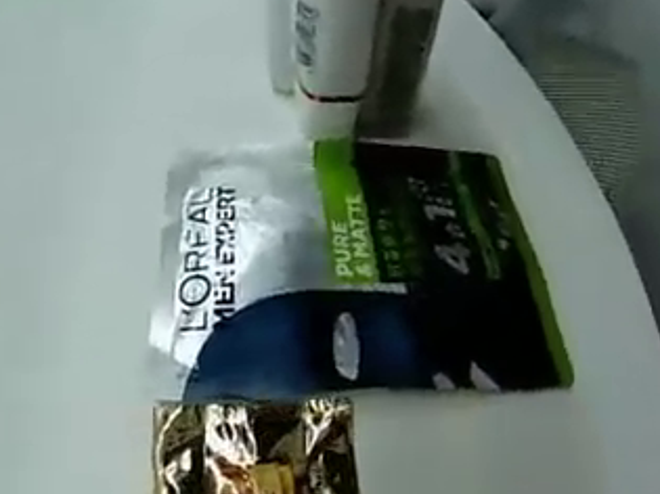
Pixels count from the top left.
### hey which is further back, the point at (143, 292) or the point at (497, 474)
The point at (143, 292).

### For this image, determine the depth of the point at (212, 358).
13.5 cm.

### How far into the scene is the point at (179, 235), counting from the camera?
16.4 cm.

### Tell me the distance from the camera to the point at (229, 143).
19.8 cm.

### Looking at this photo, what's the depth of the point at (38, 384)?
12.2 cm.

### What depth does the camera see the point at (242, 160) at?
19.0 cm.

